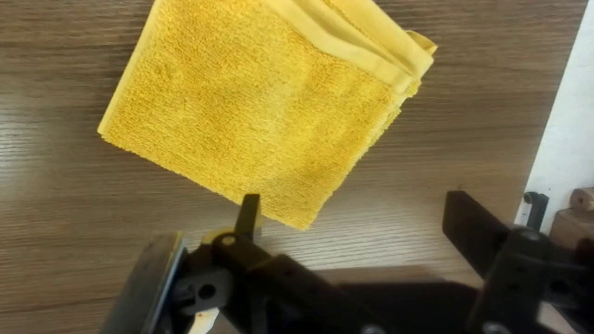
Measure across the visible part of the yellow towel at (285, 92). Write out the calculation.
Real span ≈ 18.4 cm
Opposite edges: (144, 25), (378, 136)
Span in pixels = √((378 − 144)² + (136 − 25)²) = 259 px
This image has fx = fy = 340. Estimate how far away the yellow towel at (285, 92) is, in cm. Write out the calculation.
Distance from the camera = focal length × real span / span in pixels = 340 × 18.4 / 259 = 24.2 cm
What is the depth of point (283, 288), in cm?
8.6
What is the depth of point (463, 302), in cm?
8.4
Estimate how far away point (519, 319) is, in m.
0.07
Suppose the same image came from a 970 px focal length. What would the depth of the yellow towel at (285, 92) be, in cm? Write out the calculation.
Distance from the camera = focal length × real span / span in pixels = 970 × 18.4 / 259 = 68.9 cm
